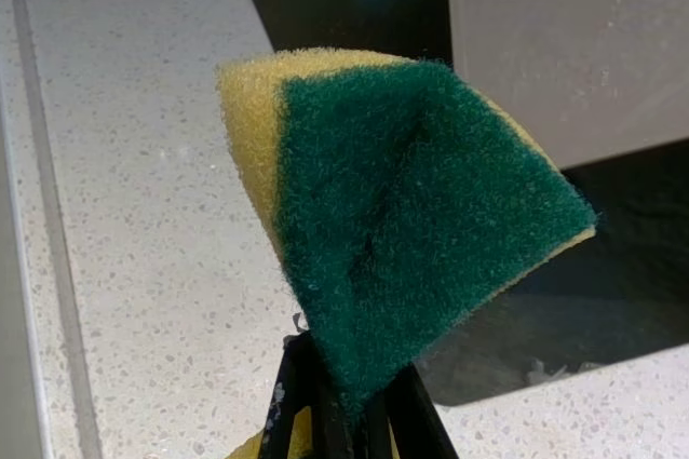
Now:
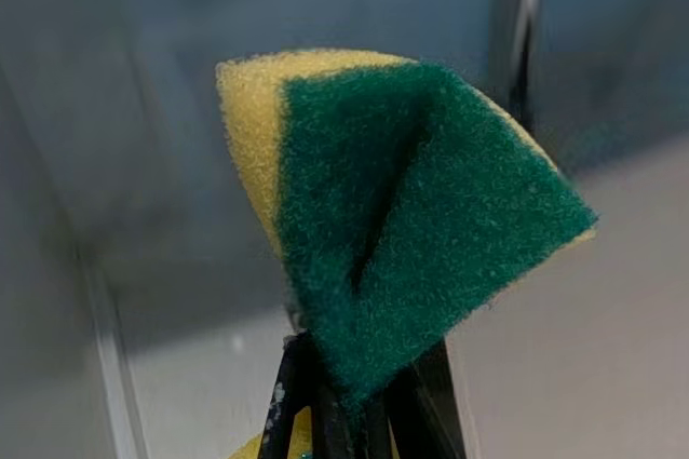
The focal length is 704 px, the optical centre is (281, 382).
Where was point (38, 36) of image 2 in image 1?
out of view
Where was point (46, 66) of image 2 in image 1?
out of view
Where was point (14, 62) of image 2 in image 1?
out of view
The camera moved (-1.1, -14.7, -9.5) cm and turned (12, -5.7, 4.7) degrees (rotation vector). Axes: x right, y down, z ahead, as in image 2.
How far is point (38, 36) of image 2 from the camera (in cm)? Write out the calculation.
Match in image 1: out of view, so can't triangulate
Depth ≈ 47.1 cm
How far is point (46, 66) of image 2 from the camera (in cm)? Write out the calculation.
Match in image 1: out of view, so can't triangulate
Depth ≈ 48.7 cm
